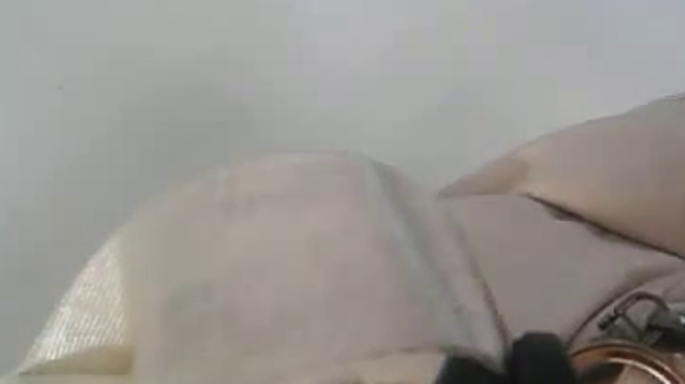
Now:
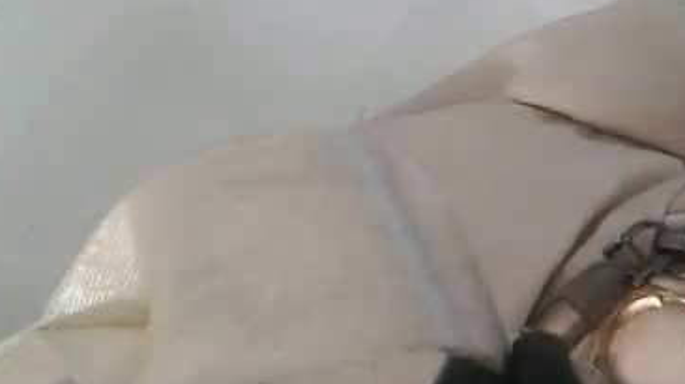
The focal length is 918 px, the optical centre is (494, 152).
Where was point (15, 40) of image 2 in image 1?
[73, 108]
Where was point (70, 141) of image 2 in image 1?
[118, 213]
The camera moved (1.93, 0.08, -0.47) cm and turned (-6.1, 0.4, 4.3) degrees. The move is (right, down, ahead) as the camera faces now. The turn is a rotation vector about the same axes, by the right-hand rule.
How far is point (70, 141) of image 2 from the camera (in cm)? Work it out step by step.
In image 1: (118, 213)
Lens distortion: small
Without the rotation = (118, 213) rotated by (6.1, -0.4, -4.3) degrees = (114, 144)
Parallax in x = 114 − 70 = 44 px
Pixels from centre = 114 − 494 = -380 px
Depth = (focal length × move right − pixels from centre × move ahead) / parallax = (918 × 1.93 − (-380) × (-0.47)) / 44 = (1771.74 − 178.6) / 44 = 1593.14 / 44 = 36.2 cm
